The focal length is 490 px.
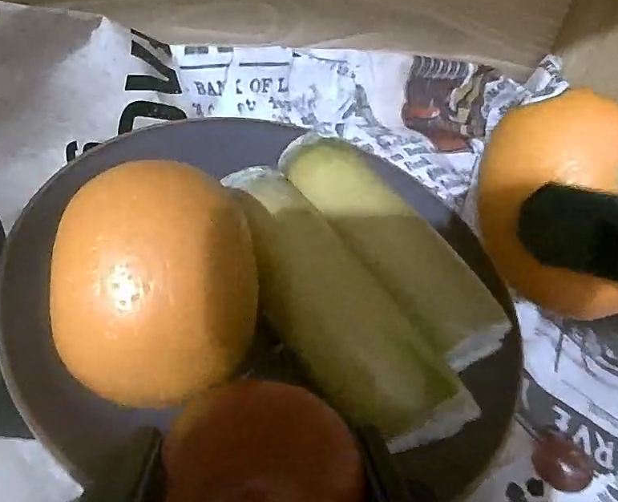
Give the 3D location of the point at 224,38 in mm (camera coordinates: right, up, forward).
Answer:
(-47, 128, 272)

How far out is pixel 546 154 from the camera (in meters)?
0.110

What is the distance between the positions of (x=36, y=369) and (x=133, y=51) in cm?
16.6

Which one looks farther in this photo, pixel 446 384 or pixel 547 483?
pixel 547 483

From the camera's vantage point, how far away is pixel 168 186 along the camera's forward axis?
114 mm

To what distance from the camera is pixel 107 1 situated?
223 millimetres

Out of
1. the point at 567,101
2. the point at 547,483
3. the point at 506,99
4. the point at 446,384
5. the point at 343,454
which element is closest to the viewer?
the point at 343,454

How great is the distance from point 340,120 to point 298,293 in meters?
0.195

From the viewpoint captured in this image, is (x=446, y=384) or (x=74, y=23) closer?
(x=446, y=384)

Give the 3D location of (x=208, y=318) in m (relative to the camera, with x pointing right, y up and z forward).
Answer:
(-0.023, -0.015, 0.109)

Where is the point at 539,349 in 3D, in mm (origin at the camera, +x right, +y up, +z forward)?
(107, -42, 208)

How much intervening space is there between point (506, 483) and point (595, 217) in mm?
109

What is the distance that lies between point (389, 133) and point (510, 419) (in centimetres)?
20.9

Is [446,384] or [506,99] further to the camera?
[506,99]

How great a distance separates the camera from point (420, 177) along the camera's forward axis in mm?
292

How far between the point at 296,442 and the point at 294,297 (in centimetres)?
6.5

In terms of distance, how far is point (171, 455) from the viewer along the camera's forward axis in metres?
0.087

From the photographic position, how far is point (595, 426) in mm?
185

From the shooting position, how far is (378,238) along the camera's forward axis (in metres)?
0.174

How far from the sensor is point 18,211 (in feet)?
0.605

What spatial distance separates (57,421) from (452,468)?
11.9 centimetres

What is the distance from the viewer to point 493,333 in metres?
0.159

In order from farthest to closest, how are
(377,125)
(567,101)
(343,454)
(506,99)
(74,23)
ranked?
(506,99)
(377,125)
(74,23)
(567,101)
(343,454)
